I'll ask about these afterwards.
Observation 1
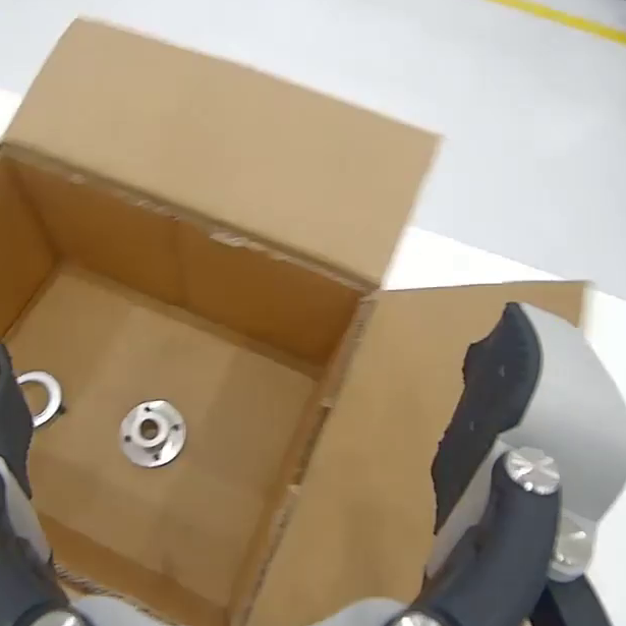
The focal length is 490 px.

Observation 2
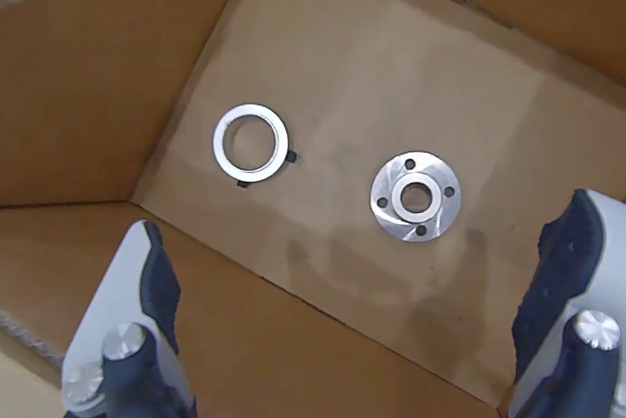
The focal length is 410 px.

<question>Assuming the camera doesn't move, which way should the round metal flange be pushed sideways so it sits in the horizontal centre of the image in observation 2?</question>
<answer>left</answer>
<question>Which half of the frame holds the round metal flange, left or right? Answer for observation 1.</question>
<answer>left</answer>
